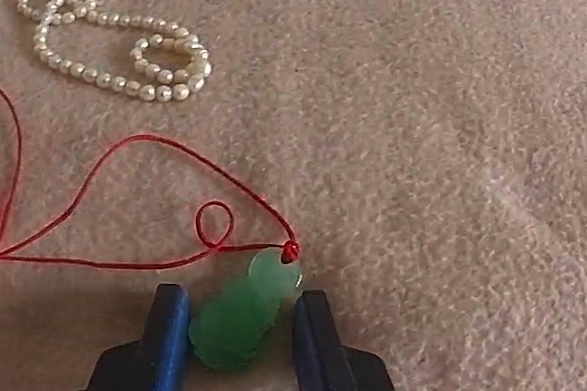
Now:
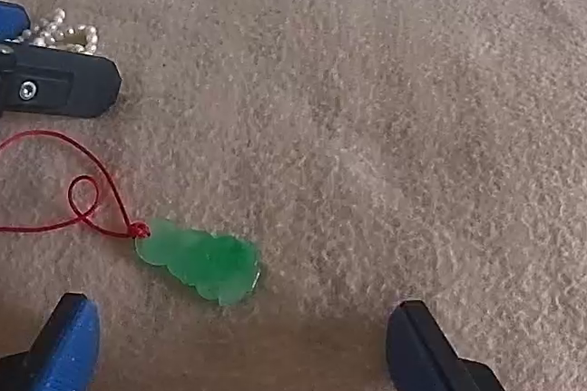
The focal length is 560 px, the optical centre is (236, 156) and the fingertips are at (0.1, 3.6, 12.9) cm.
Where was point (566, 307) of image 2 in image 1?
out of view
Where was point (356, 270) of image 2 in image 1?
[519, 304]
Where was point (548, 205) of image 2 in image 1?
out of view
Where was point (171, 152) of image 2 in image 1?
[322, 175]
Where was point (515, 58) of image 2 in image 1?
out of view
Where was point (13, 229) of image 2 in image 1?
[146, 267]
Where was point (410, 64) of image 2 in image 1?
[540, 89]
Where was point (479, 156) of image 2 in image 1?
out of view
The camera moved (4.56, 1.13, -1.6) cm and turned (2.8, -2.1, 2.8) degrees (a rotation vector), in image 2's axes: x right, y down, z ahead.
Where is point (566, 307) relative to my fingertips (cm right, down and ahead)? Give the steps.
Match in image 1: out of view, so can't triangulate
Depth ≈ 11.9 cm
Right of the camera ≈ 8.3 cm
Down from the camera ≈ 3.8 cm
Offset = (right, down, depth) - fingertips = (8.3, 3.8, 11.9) - (0.1, 3.6, 12.9) = (8.2, 0.2, -1.0) cm
Between the fingers? no
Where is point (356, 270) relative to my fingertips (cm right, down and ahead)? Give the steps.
Match in image 1: (519, 304)
Lens distortion: too large to triangulate
Depth ≈ 13.1 cm
Right of the camera ≈ 2.9 cm
Down from the camera ≈ 2.8 cm
Offset = (right, down, depth) - fingertips = (2.9, 2.8, 13.1) - (0.1, 3.6, 12.9) = (2.8, -0.8, 0.2) cm
Between the fingers? maybe
